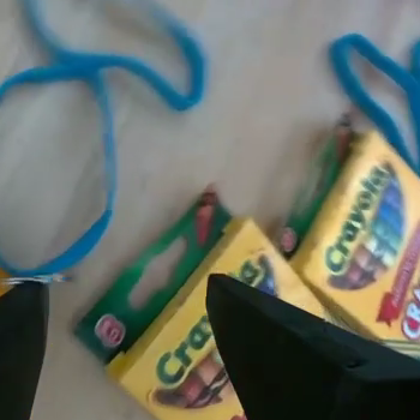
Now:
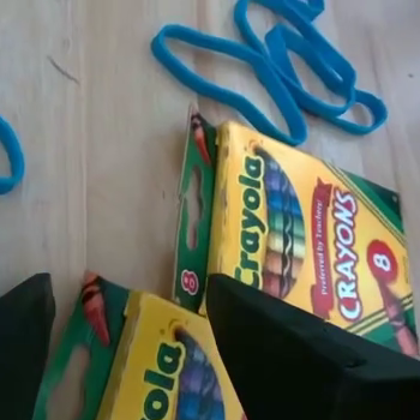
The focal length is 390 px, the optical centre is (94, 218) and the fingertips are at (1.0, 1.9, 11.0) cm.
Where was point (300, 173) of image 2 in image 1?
[416, 201]
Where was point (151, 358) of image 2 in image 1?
[236, 266]
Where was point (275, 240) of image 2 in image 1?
[371, 242]
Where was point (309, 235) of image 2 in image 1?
[401, 253]
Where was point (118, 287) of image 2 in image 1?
[225, 211]
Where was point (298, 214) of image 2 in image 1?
[398, 231]
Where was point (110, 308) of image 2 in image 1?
[214, 222]
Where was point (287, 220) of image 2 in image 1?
[387, 231]
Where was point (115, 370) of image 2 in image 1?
[206, 269]
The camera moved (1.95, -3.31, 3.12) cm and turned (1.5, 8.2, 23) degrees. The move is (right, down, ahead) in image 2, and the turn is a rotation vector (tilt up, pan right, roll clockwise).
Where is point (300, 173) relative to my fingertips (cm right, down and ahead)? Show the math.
Match in image 1: (416, 201)
Lens distortion: small
Corrected for the turn = (416, 201) rotated by (-1.5, -8.2, -23) degrees = (306, 110)
Parallax in y = 110 - 173 = -63 px
Pixels from centre = 110 - 218 = -108 px
Depth = (focal length * move down - pixels from centre * move ahead) / parallax = (390 * (-3.31) - (-108) * 3.12) / (-63) = (-1290.9 - (-336.96)) / (-63) = -953.94 / (-63) = 15.1 cm
Right of the camera = (x - centre x) * depth / focal length = (300 - 94) * 15.1 / 390 = 8.0 cm
Down from the camera = (y - centre y) * depth / focal length = (173 - 218) * 15.1 / 390 = -1.7 cm
From the fingertips = (right, down, depth) - fingertips = (8.0, -1.7, 15.1) - (1.0, 1.9, 11.0) = (7.0, -3.6, 4.1) cm
Is that point where the fingertips would close? no
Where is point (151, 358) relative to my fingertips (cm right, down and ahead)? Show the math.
Match in image 1: (236, 266)
Lens distortion: small
Corrected for the turn = (236, 266) rotated by (-1.5, -8.2, -23) degrees = (186, 228)
Parallax in y = 228 - 358 = -130 px
Pixels from centre = 228 - 218 = 10 px
Depth = (focal length * move down - pixels from centre * move ahead) / parallax = (390 * (-3.31) - 10 * 3.12) / (-130) = (-1290.9 - 31.2) / (-130) = -1322.1 / (-130) = 10.2 cm
Right of the camera = (x - centre x) * depth / focal length = (151 - 94) * 10.2 / 390 = 1.5 cm
Down from the camera = (y - centre y) * depth / focal length = (358 - 218) * 10.2 / 390 = 3.7 cm
From the fingertips = (right, down, depth) - fingertips = (1.5, 3.7, 10.2) - (1.0, 1.9, 11.0) = (0.5, 1.8, -0.8) cm
Is that point where the fingertips would close? maybe
